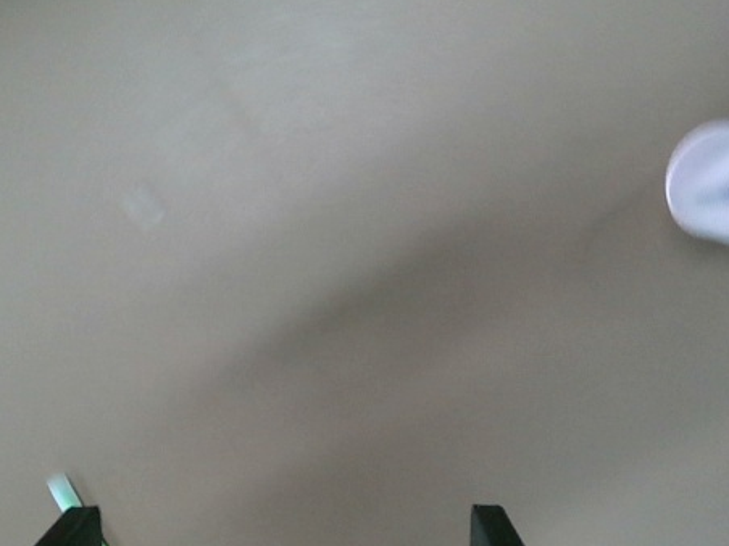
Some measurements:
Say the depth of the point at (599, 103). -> 0.471 metres
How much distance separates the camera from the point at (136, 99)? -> 0.446 metres
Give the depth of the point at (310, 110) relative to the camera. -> 0.457 metres
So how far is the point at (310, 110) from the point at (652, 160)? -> 0.259 metres
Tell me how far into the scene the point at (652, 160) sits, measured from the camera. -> 0.483 metres
